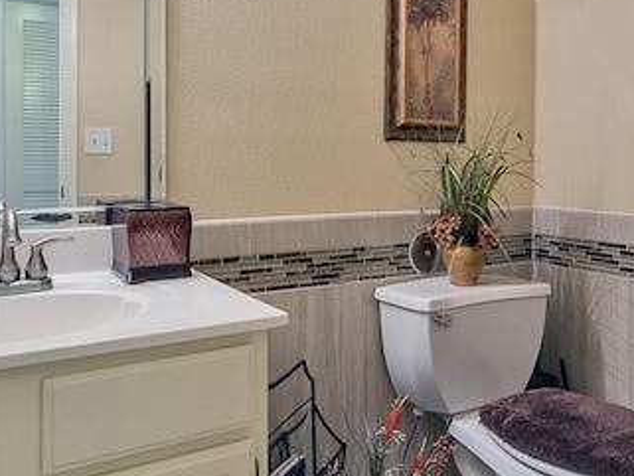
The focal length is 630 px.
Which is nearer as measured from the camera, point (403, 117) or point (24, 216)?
point (24, 216)

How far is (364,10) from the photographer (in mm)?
1787

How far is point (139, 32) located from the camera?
59.0 inches

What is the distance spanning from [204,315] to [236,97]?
72cm

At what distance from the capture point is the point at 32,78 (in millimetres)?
1407

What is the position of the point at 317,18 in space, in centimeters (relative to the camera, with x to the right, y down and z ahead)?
(0, -62, 171)

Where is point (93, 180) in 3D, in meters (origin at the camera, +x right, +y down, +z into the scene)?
(-0.54, -0.14, 1.50)

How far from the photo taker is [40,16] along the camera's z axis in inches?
55.2

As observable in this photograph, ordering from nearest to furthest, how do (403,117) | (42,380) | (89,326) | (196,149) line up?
1. (42,380)
2. (89,326)
3. (196,149)
4. (403,117)

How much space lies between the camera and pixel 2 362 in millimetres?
867

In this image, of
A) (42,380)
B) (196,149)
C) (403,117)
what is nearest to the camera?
(42,380)

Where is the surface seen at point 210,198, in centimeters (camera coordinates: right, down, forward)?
(-28, -11, 161)

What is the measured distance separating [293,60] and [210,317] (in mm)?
876

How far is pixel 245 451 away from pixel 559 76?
166 cm

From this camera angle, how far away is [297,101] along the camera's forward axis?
171 cm

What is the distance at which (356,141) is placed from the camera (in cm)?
182

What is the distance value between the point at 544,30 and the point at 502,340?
110 centimetres

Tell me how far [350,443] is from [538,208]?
103 centimetres

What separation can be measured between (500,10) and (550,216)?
0.73m

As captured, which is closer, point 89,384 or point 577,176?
point 89,384

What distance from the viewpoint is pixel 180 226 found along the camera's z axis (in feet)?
4.62

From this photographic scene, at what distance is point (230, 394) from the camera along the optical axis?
108 cm

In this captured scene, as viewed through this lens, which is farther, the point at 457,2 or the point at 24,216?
the point at 457,2
